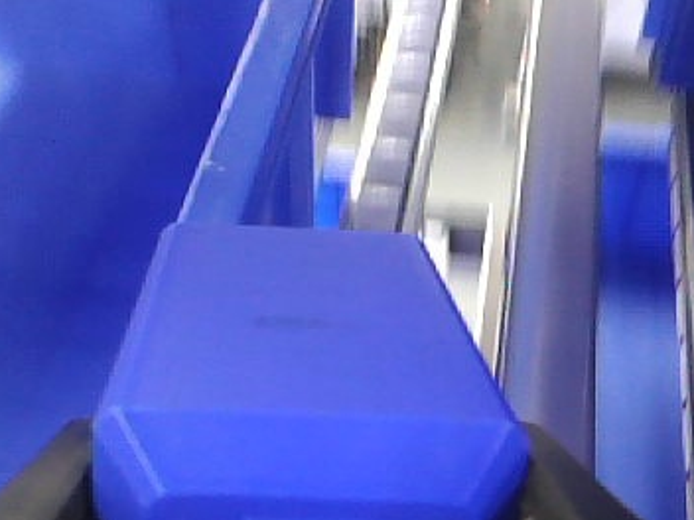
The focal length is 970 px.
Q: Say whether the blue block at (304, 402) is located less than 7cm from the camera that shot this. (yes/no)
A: no
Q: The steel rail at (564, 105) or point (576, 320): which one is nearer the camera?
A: point (576, 320)
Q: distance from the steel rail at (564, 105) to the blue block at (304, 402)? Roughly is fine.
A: around 45cm
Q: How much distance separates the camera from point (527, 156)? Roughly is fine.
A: around 49cm
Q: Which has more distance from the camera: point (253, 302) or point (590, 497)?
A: point (253, 302)
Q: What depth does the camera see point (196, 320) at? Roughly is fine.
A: around 12cm
